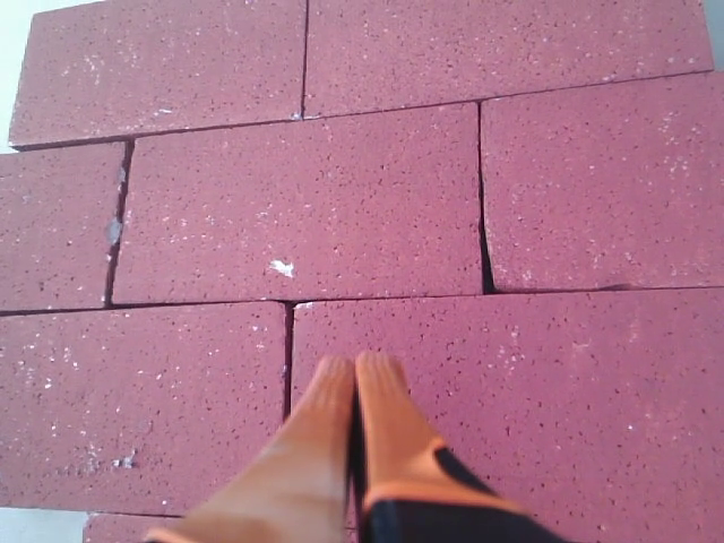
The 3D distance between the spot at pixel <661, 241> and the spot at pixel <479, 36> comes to 0.160 meters.
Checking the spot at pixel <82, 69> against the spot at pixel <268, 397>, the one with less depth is the spot at pixel <268, 397>.
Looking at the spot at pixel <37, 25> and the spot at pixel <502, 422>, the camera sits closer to the spot at pixel <502, 422>.
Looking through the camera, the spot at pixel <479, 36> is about 0.344 meters away.
